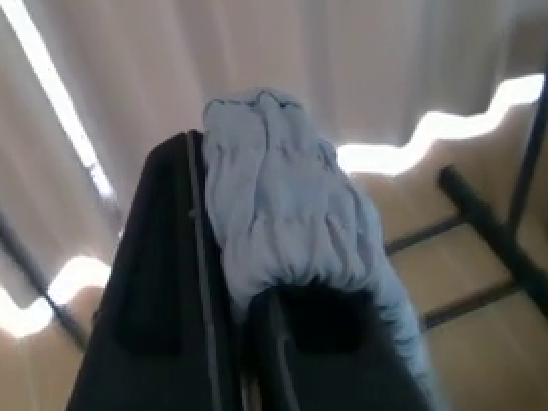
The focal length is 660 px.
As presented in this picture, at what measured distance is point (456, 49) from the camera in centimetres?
126.3

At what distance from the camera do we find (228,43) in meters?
1.04

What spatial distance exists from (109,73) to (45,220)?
328mm

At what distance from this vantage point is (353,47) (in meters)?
1.16

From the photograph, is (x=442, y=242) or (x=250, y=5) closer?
(x=250, y=5)

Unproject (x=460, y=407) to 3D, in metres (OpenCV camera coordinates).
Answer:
(0.287, 0.319, 1.110)

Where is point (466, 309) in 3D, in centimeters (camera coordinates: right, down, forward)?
(32.2, 17.7, 120.6)

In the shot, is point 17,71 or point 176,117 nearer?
point 17,71

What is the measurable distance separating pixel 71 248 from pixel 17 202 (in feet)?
0.57

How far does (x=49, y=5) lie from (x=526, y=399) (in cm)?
94.2

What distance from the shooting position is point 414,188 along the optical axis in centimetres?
136.6

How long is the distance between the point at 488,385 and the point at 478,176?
424 millimetres

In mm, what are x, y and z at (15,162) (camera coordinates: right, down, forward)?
(-427, -72, 1028)

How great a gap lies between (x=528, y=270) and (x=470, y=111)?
35.7cm

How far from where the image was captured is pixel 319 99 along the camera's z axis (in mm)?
1210

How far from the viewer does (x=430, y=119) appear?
1.36 meters

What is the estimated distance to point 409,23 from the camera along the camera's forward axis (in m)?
1.17

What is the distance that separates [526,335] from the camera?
46.29 inches

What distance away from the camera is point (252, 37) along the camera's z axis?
1.05 metres

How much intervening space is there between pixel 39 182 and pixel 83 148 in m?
0.10

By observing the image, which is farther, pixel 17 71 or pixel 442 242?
pixel 442 242
